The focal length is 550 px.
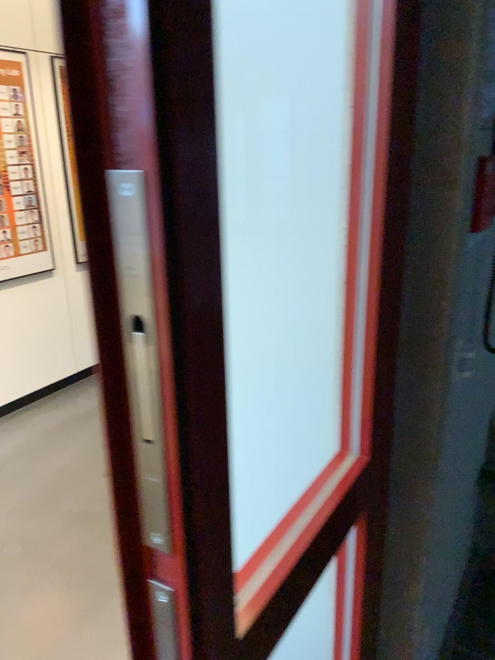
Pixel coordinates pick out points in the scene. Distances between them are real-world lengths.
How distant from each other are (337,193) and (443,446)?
0.54 m

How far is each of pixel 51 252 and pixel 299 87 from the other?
111 inches

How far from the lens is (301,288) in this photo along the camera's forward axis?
124 centimetres

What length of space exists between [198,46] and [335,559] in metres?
0.90

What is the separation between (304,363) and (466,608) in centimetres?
127

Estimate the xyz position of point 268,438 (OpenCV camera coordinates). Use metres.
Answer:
(0.05, 0.28, 1.32)

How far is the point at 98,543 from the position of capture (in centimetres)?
231

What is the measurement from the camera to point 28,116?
3.29 meters

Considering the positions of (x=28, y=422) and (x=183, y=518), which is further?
(x=28, y=422)

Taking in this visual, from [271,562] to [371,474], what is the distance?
308 millimetres

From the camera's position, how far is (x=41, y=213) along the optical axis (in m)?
3.48

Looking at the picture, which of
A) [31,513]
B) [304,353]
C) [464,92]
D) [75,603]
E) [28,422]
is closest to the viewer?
[464,92]

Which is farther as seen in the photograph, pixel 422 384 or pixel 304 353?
pixel 304 353

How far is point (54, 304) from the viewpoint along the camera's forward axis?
3.64 metres

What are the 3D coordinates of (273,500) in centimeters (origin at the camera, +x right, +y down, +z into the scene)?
(7, 44, 136)

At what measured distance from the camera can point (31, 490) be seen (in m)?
2.70

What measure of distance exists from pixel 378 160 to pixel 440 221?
0.56ft

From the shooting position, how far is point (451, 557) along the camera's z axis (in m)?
1.65

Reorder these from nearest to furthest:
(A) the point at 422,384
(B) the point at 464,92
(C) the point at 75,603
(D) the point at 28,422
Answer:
(B) the point at 464,92, (A) the point at 422,384, (C) the point at 75,603, (D) the point at 28,422

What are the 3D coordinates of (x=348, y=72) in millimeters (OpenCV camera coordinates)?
(177, -438, 957)

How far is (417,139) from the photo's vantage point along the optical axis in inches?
33.0

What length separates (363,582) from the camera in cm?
104

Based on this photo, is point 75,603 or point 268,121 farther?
point 75,603
